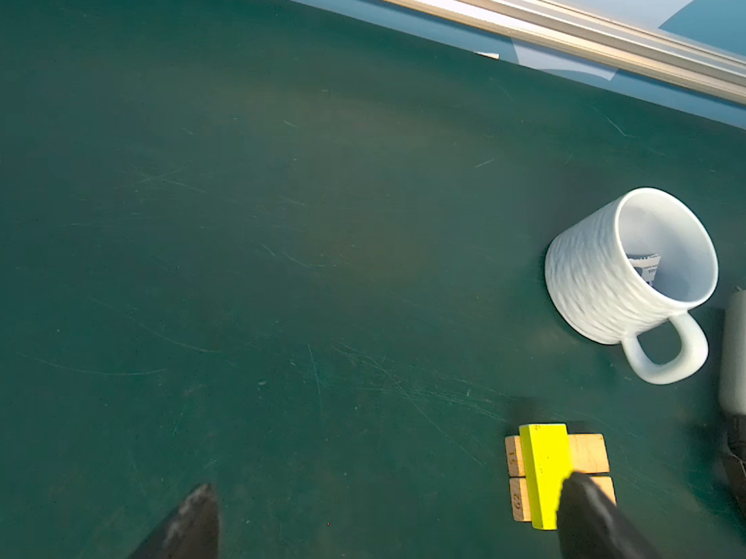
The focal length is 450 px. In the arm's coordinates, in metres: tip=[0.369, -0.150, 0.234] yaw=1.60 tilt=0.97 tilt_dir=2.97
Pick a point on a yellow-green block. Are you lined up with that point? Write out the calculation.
Yellow-green block: at (547, 454)
Where the gripper would land if it went straight down: (284, 496)
Gap right in the picture ≈ 0.171 m
Gap up in the picture ≈ 0.021 m
Picture right, in the arm's axes = (cos(yaw), sin(yaw)) = (cos(1.60), sin(1.60)) = (-0.029, 1.000)
Picture up, in the arm's axes = (-sin(yaw), cos(yaw)) = (-1.000, -0.029)
Move = gap right · picture right + gap up · picture up = 0.171 · (-0.029, 1.000) + 0.021 · (-1.000, -0.029) = (-0.026, 0.170) m
New position = tip + move = (0.369, -0.150) + (-0.026, 0.170) = (0.343, 0.020) m
Distance to move = √((-0.026)² + 0.170²) = 0.172 m
Lined up (within 0.02 m)? 0.172 ≥ 0.02, so no
